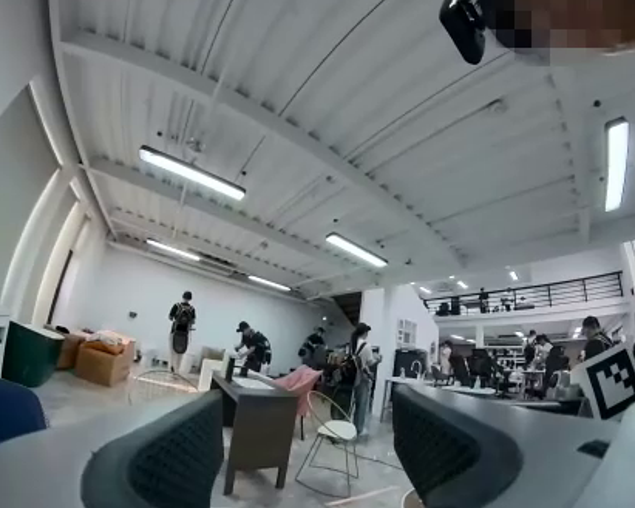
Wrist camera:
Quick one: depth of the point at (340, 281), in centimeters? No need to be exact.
469 cm
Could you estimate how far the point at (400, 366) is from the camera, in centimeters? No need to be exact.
373 cm
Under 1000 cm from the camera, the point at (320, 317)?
yes
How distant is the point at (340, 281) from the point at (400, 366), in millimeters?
2005 mm
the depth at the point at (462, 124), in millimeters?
1580 mm
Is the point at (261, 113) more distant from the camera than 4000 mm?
no
